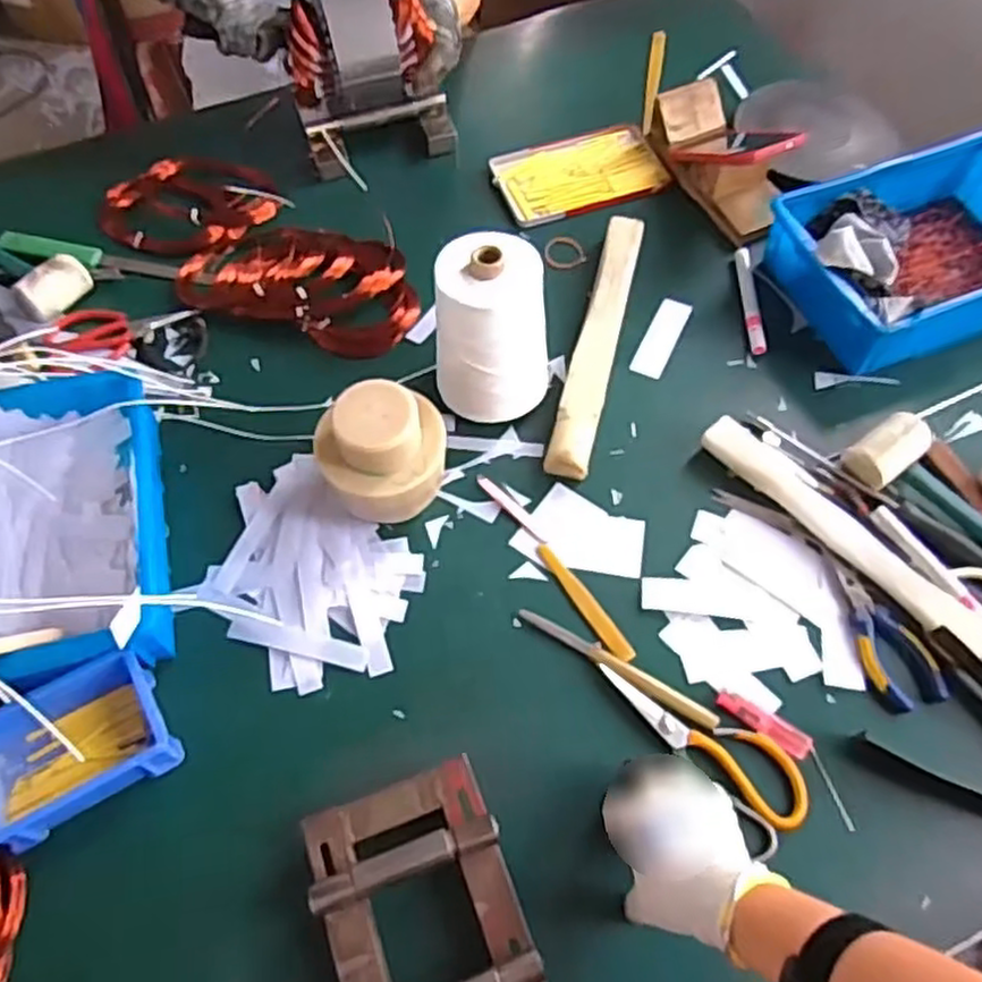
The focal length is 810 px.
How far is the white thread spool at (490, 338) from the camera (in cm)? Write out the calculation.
Edges: (488, 231), (494, 424)
True span across the view ~ 18.3 cm
Span in the image = sqrt((494 - 488)**2 + (424 - 231)**2) = 193 px
Distance = focal length * true span / span in the image = 810 * 18.3 / 193 = 76.8 cm
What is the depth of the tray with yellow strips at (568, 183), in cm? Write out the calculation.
Edges: (501, 196), (655, 152)
True span across the view ~ 20.1 cm
Span in the image = sqrt((655 - 501)**2 + (196 - 152)**2) = 160 px
Distance = focal length * true span / span in the image = 810 * 20.1 / 160 = 101.8 cm
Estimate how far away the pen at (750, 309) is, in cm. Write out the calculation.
Edges: (739, 248), (759, 356)
True span across the view ~ 12.0 cm
Span in the image = sqrt((759 - 739)**2 + (356 - 248)**2) = 110 px
Distance = focal length * true span / span in the image = 810 * 12.0 / 110 = 88.4 cm
